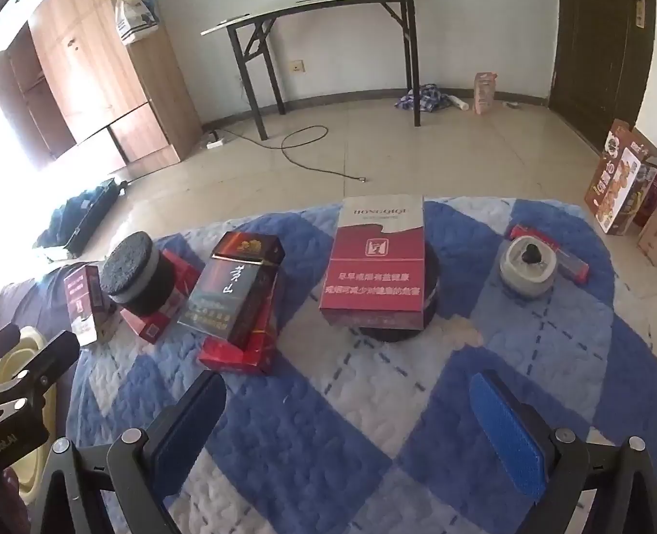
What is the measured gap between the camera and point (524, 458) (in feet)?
0.187

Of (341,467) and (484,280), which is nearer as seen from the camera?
(341,467)

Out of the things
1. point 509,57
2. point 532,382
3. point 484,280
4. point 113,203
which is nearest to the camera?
point 532,382

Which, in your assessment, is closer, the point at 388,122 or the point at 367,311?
the point at 367,311

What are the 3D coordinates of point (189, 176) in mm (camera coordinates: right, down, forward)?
(-790, -519, 1540)

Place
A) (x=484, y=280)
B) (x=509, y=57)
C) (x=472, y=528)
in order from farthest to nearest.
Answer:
(x=509, y=57) > (x=484, y=280) > (x=472, y=528)

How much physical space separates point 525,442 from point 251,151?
5.647ft

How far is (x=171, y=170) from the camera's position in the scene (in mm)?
1664

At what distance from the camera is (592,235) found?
0.237 meters

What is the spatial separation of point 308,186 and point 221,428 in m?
1.149

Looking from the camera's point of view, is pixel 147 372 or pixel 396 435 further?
pixel 147 372

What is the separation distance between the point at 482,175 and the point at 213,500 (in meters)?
1.347

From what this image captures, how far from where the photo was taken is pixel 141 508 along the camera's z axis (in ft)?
0.132

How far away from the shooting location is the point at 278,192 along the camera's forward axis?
1.269 meters

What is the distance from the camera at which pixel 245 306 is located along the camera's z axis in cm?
22.2

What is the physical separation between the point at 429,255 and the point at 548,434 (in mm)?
147

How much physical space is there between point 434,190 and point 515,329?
101.6 cm

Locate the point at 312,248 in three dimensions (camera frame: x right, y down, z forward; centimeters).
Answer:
(-1.5, -1.8, 29.5)

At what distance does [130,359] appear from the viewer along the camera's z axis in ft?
0.940

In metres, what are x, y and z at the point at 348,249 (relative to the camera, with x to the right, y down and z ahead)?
(0.013, -0.011, 0.190)

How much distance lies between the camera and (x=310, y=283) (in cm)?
27.6

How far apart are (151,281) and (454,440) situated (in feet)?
0.971

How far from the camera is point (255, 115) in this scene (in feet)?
4.942
